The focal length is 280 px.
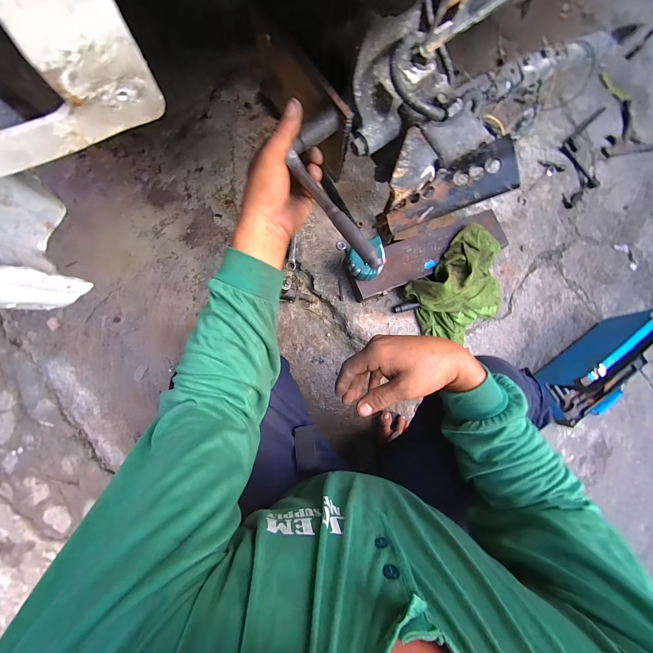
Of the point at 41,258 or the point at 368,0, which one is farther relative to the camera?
the point at 41,258

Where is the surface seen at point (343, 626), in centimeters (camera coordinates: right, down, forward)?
(1.0, 18.1, 16.9)

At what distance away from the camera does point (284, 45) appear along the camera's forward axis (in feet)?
1.086

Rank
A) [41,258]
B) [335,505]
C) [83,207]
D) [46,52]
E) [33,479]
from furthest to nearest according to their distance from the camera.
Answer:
[83,207] → [33,479] → [41,258] → [335,505] → [46,52]

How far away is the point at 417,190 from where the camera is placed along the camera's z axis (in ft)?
1.055

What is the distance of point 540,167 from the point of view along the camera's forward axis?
887 millimetres

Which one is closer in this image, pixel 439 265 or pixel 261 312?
pixel 261 312

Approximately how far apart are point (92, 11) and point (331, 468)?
0.562 m

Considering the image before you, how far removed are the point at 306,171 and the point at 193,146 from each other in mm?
702

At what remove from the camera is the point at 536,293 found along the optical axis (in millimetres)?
844

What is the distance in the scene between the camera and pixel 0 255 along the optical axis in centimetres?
31.1

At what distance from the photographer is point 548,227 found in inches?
33.63

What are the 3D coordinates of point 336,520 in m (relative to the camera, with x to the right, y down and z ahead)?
(0.009, 0.184, 0.265)

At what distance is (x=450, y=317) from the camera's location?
2.386ft

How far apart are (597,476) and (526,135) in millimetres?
1040

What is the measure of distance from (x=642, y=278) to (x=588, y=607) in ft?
3.800

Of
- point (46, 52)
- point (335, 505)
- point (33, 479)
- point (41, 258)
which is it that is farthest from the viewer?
point (33, 479)

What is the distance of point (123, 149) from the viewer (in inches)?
31.32

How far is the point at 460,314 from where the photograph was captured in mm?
723

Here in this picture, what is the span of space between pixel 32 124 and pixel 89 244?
694 mm

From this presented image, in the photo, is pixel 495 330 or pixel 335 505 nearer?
pixel 335 505

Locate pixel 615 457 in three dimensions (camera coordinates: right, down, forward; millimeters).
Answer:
(832, 377, 806)

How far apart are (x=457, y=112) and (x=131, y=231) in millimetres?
814
